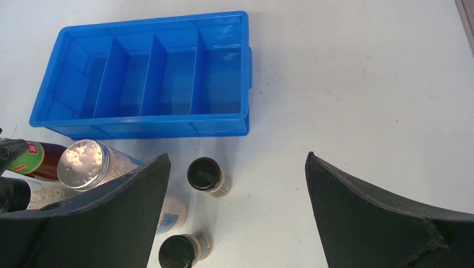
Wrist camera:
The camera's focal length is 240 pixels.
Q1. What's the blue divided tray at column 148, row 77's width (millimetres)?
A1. The real width of the blue divided tray at column 148, row 77 is roughly 207 millimetres.

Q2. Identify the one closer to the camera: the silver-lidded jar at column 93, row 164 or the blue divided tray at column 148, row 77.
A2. Between the silver-lidded jar at column 93, row 164 and the blue divided tray at column 148, row 77, the lens is nearest to the silver-lidded jar.

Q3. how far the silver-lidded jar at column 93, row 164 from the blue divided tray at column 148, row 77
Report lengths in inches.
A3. The distance separating the silver-lidded jar at column 93, row 164 and the blue divided tray at column 148, row 77 is roughly 8 inches.

